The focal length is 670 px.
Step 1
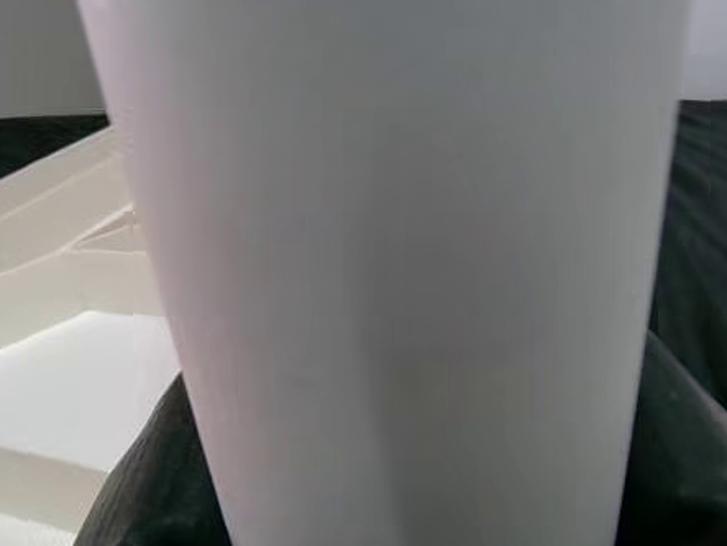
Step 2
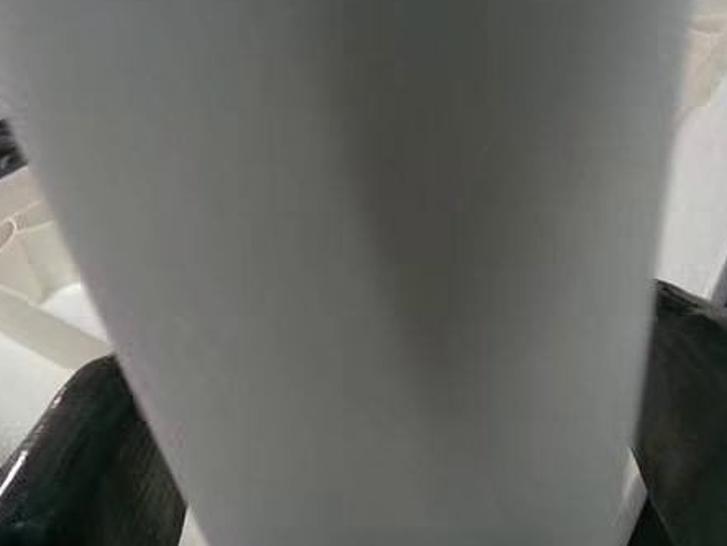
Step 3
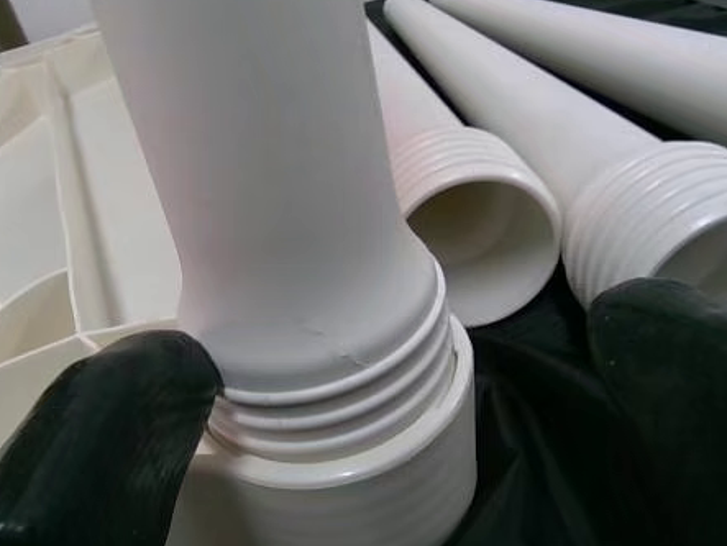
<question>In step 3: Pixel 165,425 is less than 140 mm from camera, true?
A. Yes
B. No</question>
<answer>A</answer>
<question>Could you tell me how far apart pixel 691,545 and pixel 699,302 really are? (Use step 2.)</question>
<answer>28 mm</answer>
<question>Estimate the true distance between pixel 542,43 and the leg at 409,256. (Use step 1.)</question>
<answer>18 mm</answer>
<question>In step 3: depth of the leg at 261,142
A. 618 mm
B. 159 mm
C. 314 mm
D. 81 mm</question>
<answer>D</answer>
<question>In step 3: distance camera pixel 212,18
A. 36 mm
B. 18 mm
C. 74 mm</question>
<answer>C</answer>
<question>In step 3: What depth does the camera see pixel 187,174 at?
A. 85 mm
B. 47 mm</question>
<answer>A</answer>
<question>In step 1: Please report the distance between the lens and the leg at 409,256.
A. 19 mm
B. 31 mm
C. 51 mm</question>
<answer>C</answer>
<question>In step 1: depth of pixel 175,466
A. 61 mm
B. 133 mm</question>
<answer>A</answer>
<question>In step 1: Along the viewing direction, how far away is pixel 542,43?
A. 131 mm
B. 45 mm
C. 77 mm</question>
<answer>B</answer>
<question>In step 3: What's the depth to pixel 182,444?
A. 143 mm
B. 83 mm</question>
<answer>B</answer>
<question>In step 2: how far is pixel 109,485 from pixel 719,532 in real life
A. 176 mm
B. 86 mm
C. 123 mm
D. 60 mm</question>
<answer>D</answer>
